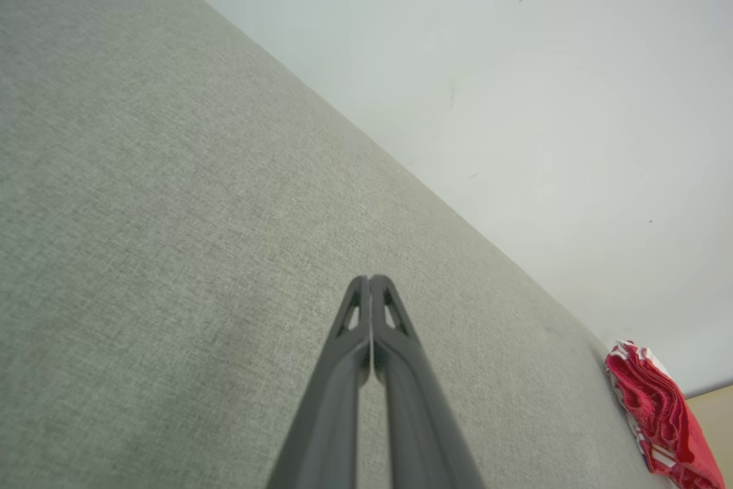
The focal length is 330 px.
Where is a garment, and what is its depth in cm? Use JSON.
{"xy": [661, 413], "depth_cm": 37.5}
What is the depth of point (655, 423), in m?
0.374
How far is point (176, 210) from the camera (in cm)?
15.3
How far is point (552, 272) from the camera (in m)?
0.835
